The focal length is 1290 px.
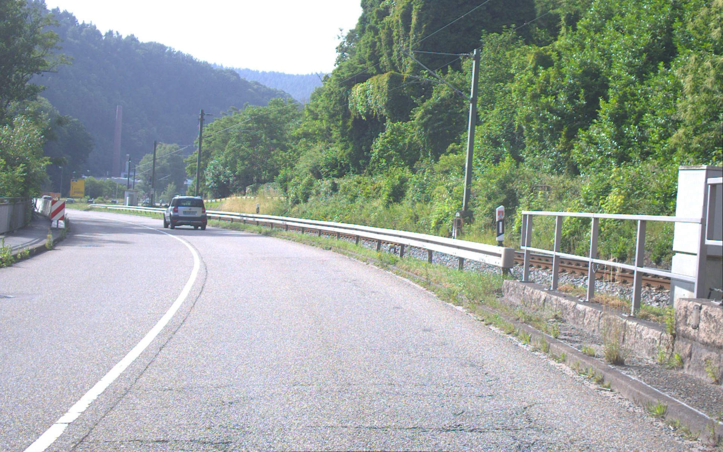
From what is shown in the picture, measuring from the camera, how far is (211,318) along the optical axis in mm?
17170

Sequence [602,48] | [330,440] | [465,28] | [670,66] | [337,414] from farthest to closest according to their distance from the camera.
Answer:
[465,28], [602,48], [670,66], [337,414], [330,440]

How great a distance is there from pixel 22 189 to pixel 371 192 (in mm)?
31376

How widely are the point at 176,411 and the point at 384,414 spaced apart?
1518 mm

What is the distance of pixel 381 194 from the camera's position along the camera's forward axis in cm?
6908

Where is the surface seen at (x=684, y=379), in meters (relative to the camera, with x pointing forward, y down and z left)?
(10.84, 1.32, -2.74)

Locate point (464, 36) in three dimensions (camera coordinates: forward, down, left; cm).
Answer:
(7600, -1080, -623)

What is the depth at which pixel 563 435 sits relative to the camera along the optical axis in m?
8.58

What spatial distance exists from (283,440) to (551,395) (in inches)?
117

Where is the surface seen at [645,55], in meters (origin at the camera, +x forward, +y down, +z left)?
(44.02, -5.62, -9.78)

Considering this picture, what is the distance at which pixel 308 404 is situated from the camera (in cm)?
986

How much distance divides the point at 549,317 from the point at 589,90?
3449 centimetres

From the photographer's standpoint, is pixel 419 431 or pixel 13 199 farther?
pixel 13 199

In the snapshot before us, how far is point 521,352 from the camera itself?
44.4ft

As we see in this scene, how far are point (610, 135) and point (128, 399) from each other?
1423 inches

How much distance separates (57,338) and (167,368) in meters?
2.94

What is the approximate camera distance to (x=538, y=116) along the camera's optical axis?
49789mm

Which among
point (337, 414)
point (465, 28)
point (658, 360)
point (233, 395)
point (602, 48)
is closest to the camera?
point (337, 414)

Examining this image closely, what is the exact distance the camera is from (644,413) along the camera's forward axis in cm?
968

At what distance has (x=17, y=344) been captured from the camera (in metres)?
13.7

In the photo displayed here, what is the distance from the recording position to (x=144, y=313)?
1758cm

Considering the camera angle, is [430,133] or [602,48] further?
[430,133]
